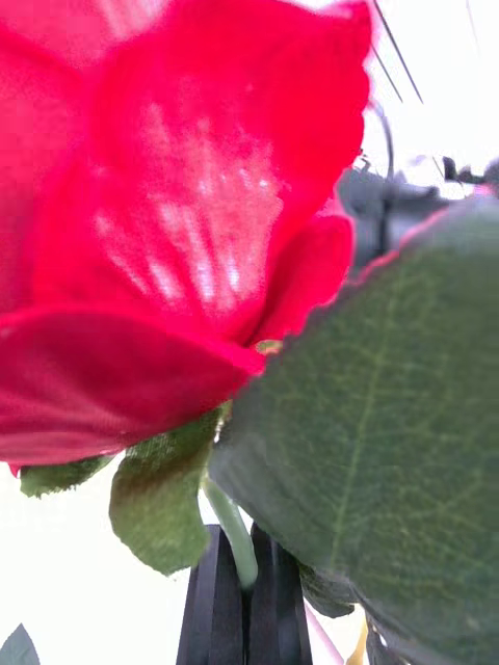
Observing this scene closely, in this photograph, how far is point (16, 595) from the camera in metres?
0.360

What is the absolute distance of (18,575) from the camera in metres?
0.374

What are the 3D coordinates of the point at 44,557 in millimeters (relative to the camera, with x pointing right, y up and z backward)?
(-202, -223, -400)

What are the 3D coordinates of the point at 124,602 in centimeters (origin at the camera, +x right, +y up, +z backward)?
(-12.6, -27.6, -41.2)

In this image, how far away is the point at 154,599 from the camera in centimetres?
43.2

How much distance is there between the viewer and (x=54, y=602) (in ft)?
1.224

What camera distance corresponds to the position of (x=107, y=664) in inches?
14.16

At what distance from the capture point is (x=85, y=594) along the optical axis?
1.298 feet

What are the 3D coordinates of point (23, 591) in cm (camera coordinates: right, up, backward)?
(-20.3, -23.5, -36.5)

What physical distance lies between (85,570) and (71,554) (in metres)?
0.023

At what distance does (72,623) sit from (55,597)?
0.028 m

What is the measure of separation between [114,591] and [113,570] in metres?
0.022

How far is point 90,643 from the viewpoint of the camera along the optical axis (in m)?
0.364

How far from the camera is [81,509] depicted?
46.8 cm

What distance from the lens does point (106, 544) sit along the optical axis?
0.450 meters
